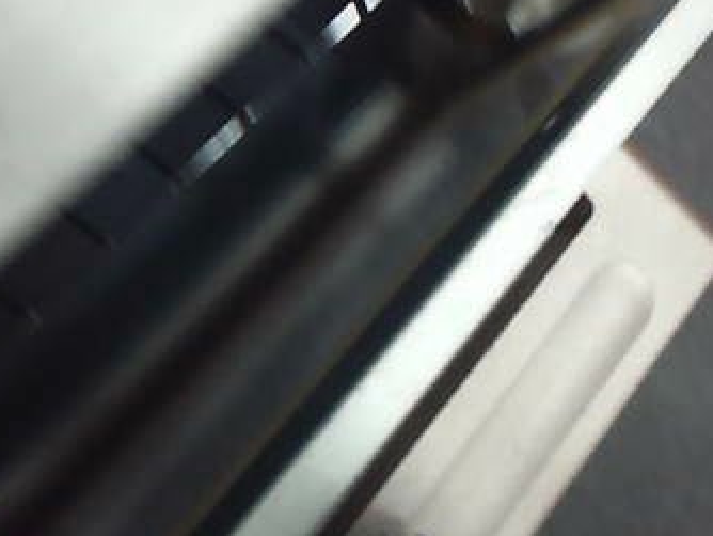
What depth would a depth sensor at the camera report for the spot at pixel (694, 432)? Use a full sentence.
From where the picture was taken, the spot at pixel (694, 432) is about 32.2 centimetres away.
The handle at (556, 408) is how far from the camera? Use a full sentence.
The distance from the camera to the handle at (556, 408) is 13.6 centimetres.
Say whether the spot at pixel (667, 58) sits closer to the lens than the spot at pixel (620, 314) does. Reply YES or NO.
YES
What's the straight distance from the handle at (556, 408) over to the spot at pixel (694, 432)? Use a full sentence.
distance from the handle at (556, 408) to the spot at pixel (694, 432) is roughly 20.9 centimetres
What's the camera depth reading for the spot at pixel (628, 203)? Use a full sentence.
From the lens, the spot at pixel (628, 203) is about 14.5 centimetres away.
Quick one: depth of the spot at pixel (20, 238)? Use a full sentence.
Along the camera's viewing axis, the spot at pixel (20, 238) is 11.2 centimetres out.
